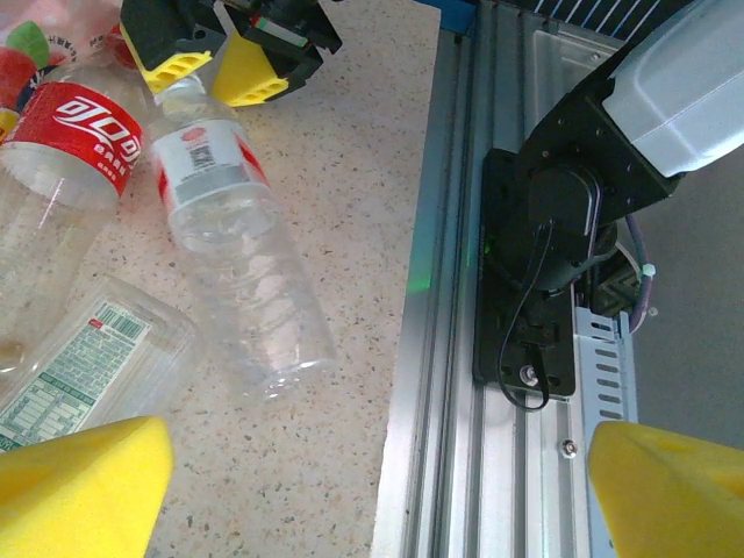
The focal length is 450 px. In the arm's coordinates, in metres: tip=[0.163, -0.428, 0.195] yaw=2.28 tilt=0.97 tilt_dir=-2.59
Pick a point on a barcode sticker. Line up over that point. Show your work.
Barcode sticker: at (68, 386)
Spot straight below the gripper: (305, 485)
Gap right in the picture: about -0.110 m
Gap up in the picture: about 0.033 m
Picture right, in the arm's axes = (cos(yaw), sin(yaw)) = (cos(2.28), sin(2.28)) = (-0.651, 0.759)
Picture up, in the arm's axes = (-sin(yaw), cos(yaw)) = (-0.759, -0.651)
Move = gap right * picture right + gap up * picture up = -0.110 * (-0.651, 0.759) + 0.033 * (-0.759, -0.651) = (0.047, -0.105) m
Goal = tip + move = (0.163, -0.428) + (0.047, -0.105) = (0.210, -0.533) m
Distance to move = sqrt(0.047^2 + (-0.105)^2) = 0.115 m
Lined up already (within 0.02 m)? 0.115 >= 0.02, so no
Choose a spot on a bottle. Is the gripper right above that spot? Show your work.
Bottle: at (264, 320)
Spot straight below the gripper: (305, 485)
Gap right in the picture: about -0.031 m
Gap up in the picture: about 0.076 m
Picture right, in the arm's axes = (cos(yaw), sin(yaw)) = (cos(2.28), sin(2.28)) = (-0.651, 0.759)
Picture up, in the arm's axes = (-sin(yaw), cos(yaw)) = (-0.759, -0.651)
Move = gap right * picture right + gap up * picture up = -0.031 * (-0.651, 0.759) + 0.076 * (-0.759, -0.651) = (-0.038, -0.073) m
Goal = tip + move = (0.163, -0.428) + (-0.038, -0.073) = (0.125, -0.501) m
Distance to move = sqrt((-0.038)^2 + (-0.073)^2) = 0.082 m
Lined up (within 0.02 m)? 0.082 >= 0.02, so no
